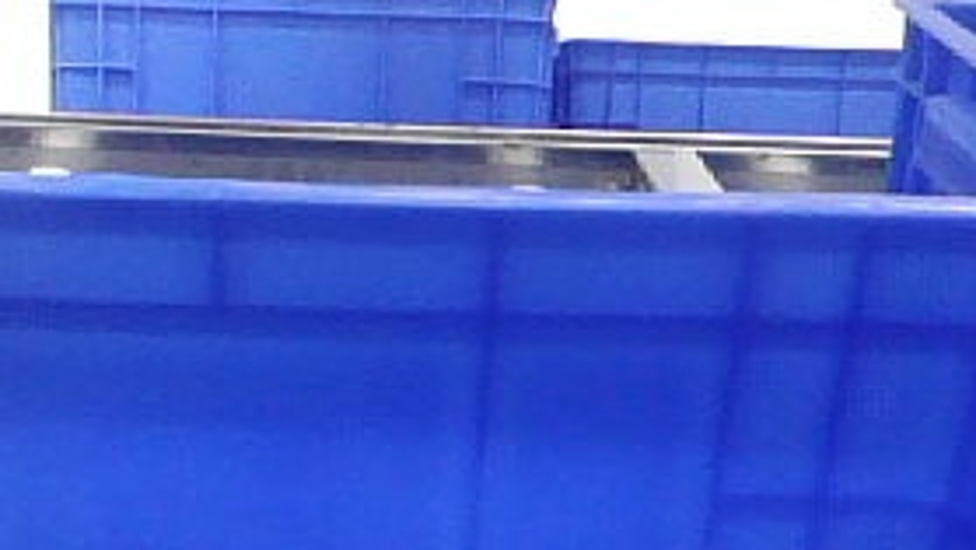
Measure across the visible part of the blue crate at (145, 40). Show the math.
True span ≈ 43.2 cm
Edge pixels: (55, 37), (555, 56)
Span in the image = sqrt((555 - 55)^2 + (56 - 37)^2) = 500 px
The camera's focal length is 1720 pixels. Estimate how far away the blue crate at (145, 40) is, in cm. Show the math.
Depth = focal length * true span / span in the image = 1720 * 43.2 / 500 = 148.6 cm
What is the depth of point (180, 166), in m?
1.114
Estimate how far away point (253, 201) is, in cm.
42.5
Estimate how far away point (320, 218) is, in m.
0.427
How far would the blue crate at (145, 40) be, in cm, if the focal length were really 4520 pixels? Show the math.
Depth = focal length * true span / span in the image = 4520 * 43.2 / 500 = 390.5 cm
